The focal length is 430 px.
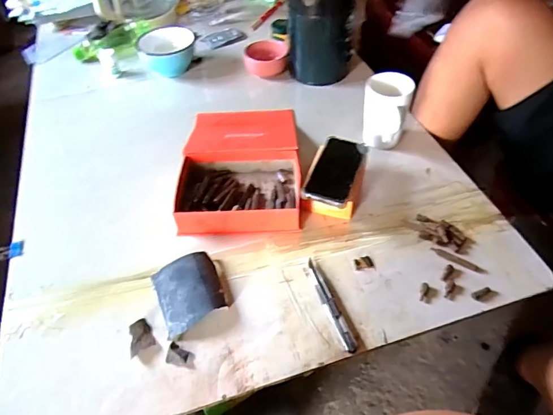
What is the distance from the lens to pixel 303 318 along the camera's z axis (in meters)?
0.610

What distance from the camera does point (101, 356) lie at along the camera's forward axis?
0.591 m

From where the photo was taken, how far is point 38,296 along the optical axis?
0.644 metres

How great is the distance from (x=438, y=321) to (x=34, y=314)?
57.8cm

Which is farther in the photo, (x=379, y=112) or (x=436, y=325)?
(x=379, y=112)

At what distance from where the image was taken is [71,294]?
25.48 inches

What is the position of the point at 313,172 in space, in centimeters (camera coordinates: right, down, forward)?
(6.2, -5.9, 72.2)

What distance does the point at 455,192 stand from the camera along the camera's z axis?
761mm

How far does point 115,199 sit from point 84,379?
367mm

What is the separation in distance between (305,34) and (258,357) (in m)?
0.681

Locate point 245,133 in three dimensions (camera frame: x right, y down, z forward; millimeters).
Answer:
(-61, -145, 849)

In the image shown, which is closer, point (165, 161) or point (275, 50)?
point (165, 161)

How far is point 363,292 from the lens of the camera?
2.086 ft

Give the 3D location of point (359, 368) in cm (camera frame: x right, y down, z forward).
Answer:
(19.3, 37.4, 99.9)

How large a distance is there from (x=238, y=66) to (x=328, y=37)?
0.872 ft

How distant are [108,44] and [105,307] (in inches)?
30.76

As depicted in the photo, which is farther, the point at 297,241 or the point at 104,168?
the point at 104,168

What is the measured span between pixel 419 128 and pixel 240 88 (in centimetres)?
44.2

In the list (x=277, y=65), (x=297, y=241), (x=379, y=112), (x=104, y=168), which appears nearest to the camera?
(x=297, y=241)

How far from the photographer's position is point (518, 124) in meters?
0.813

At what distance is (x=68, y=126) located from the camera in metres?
0.927

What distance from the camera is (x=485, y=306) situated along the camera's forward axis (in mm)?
616

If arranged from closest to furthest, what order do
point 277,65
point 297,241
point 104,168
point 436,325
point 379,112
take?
1. point 436,325
2. point 297,241
3. point 379,112
4. point 104,168
5. point 277,65
